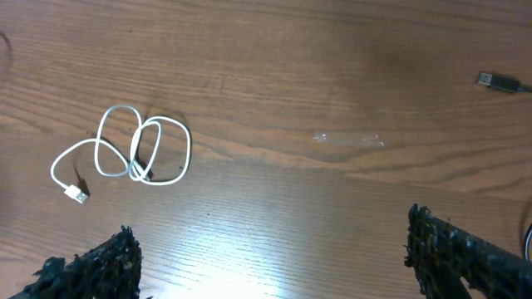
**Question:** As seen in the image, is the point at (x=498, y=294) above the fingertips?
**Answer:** no

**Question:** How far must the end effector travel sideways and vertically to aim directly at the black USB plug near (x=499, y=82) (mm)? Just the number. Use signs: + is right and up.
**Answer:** (272, 12)

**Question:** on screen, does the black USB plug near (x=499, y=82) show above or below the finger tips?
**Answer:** above

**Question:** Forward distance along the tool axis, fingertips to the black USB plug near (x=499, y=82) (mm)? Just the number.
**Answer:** 243

